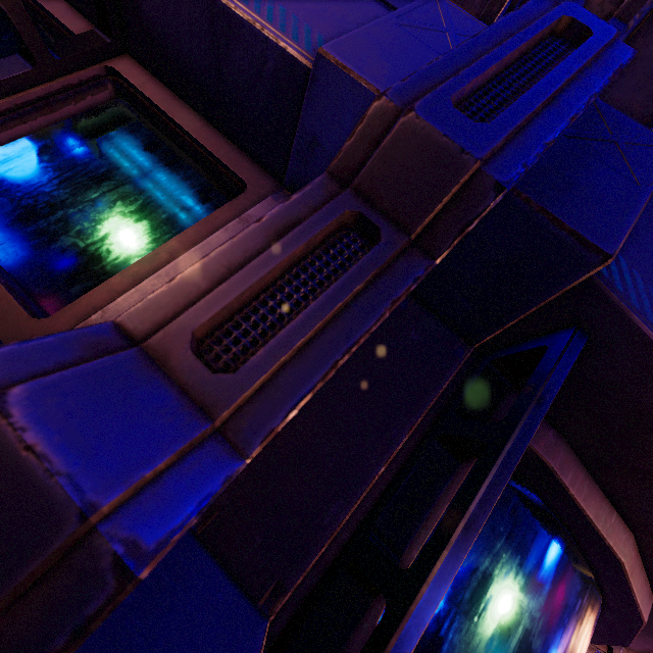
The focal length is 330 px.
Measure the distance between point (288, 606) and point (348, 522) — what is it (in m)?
0.31

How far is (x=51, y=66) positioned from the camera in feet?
5.75

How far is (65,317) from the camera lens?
132 cm

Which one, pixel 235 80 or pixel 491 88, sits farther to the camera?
pixel 235 80

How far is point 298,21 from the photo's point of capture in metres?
1.42

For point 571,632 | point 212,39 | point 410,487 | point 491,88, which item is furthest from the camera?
point 571,632

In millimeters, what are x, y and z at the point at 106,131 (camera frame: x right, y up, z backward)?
(-1305, 1159, -1938)

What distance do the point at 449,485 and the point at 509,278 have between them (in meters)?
0.85

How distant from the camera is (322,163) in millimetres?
1391

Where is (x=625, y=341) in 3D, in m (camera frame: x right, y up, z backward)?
(1.07, -0.05, -1.17)

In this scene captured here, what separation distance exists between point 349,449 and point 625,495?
1.43 m

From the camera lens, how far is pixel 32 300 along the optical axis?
1.49 metres

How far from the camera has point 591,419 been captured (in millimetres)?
1409

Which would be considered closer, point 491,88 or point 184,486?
point 184,486

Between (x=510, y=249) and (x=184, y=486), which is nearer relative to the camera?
(x=184, y=486)

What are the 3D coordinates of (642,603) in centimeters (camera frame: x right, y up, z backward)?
(176, -154, -182)

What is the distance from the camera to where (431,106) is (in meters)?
0.83

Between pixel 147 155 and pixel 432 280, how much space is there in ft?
5.85

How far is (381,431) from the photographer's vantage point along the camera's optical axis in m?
1.21

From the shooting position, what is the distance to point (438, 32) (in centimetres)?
131

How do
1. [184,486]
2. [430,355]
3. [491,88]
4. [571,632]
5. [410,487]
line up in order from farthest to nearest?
[571,632] > [430,355] > [410,487] > [491,88] > [184,486]

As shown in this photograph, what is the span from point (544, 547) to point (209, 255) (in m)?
2.15

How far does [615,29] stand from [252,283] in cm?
159
